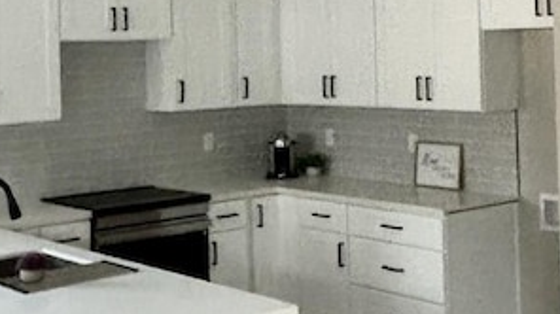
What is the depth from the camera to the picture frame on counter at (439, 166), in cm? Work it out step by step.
Opposite edges: (439, 142), (439, 190)
Physical size across the line of sight ≈ 27.6 cm
Apparent size = 190 - 142 = 48 px
Focal length ≈ 1060 px
Distance = focal length × physical size / apparent size = 1060 × 27.6 / 48 = 609.5 cm
